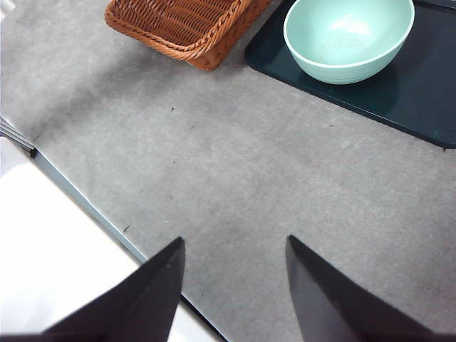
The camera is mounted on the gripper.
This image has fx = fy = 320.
Work out how far the gripper fingertips are from the bowl @ (348,39). (Unit: inches) about 13.0 in
